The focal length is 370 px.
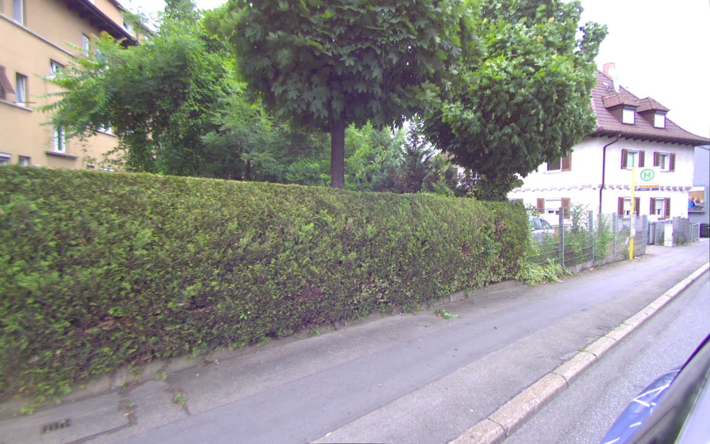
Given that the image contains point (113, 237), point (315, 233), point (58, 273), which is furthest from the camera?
point (315, 233)

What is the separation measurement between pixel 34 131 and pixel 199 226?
632 inches

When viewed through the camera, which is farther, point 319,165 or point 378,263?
point 319,165

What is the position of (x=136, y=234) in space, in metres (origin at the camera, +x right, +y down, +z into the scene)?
(-1.61, 0.12, 2.77)

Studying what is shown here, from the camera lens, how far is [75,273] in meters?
2.52

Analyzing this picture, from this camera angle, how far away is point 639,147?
908 inches

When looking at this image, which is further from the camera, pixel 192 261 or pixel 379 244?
pixel 379 244

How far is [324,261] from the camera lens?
12.9 ft

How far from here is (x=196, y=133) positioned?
32.8 ft

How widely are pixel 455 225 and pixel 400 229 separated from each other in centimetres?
129

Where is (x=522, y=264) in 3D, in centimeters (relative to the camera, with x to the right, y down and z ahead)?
(348, 91, 742)

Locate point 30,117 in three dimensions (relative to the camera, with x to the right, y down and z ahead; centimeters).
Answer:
(-1230, -372, 1414)

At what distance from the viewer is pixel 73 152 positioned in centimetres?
1633

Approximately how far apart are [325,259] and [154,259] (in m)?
1.67

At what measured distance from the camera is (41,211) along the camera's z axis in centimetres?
243

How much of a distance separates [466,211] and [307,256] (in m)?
3.10

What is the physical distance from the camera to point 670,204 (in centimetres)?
2458

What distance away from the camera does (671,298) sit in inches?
274

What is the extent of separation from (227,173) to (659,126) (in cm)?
2780

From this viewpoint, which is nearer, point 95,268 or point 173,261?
point 95,268

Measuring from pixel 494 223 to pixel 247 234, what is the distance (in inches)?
182

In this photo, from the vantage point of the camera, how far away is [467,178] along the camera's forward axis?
337 inches

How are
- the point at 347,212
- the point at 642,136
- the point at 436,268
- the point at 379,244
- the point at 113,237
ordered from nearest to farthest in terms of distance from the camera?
1. the point at 113,237
2. the point at 347,212
3. the point at 379,244
4. the point at 436,268
5. the point at 642,136
